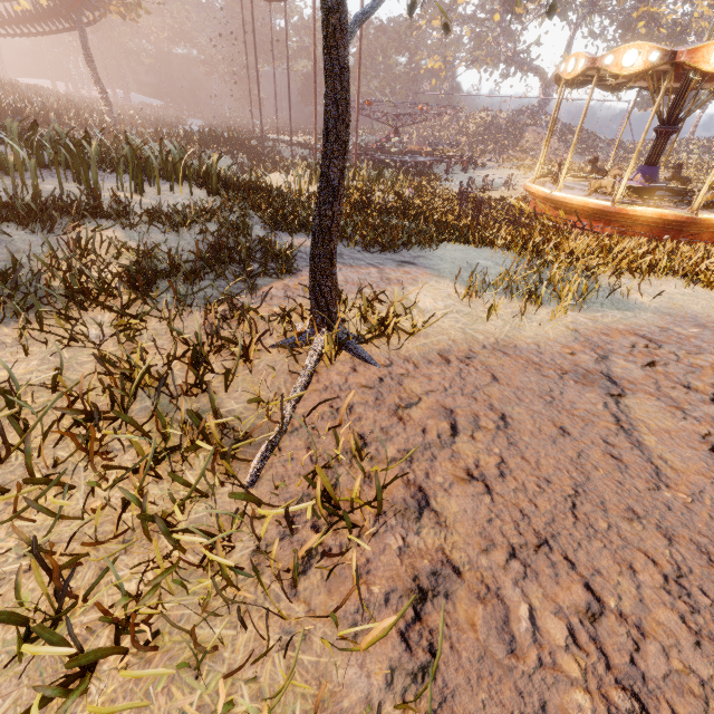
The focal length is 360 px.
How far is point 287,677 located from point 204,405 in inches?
70.5

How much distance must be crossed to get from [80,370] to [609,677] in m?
3.62

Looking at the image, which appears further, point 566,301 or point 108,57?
point 108,57

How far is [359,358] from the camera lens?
11.1 ft

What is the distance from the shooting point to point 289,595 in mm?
1663

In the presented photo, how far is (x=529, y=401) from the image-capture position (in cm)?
306

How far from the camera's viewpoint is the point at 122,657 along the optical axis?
132 cm

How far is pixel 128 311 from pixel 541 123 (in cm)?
6253

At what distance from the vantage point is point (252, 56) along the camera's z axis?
66.2 metres

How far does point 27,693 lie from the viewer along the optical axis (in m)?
1.26

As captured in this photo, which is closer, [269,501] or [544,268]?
[269,501]

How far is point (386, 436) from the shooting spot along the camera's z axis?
8.52 ft

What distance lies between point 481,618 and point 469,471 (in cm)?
87

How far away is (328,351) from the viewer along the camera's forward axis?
11.4 feet

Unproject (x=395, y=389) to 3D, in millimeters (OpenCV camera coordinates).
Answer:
(331, 283, 3066)

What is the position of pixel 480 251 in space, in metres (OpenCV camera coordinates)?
(2.31, -1.97, 6.68)

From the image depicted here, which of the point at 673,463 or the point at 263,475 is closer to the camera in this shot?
the point at 263,475

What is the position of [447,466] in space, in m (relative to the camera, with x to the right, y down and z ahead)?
(0.61, 0.74, 2.41)

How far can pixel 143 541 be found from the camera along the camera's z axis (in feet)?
5.78

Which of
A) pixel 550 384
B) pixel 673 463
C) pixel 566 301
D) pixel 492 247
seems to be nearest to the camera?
pixel 673 463

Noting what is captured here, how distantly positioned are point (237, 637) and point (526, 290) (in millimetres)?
4622

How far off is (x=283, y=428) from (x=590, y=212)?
13149 mm

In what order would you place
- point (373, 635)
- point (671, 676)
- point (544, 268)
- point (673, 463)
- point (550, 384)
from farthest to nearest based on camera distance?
point (544, 268) → point (550, 384) → point (673, 463) → point (671, 676) → point (373, 635)
